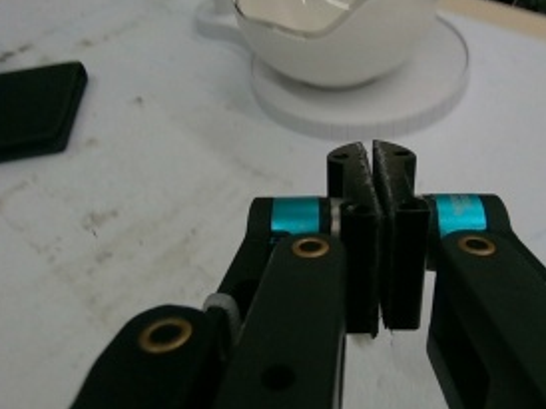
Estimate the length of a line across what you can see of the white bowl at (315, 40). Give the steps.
Real size ≈ 11.7 cm
Edges: (240, 25), (429, 25)
Apparent size = 429 − 240 = 189 px
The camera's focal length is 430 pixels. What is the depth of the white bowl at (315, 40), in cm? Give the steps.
Depth = focal length × real size / apparent size = 430 × 11.7 / 189 = 26.6 cm
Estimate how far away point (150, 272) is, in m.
0.232
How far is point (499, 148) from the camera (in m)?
0.271
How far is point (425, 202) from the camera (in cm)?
9.0
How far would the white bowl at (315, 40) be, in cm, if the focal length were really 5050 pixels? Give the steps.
Depth = focal length × real size / apparent size = 5050 × 11.7 / 189 = 312.6 cm
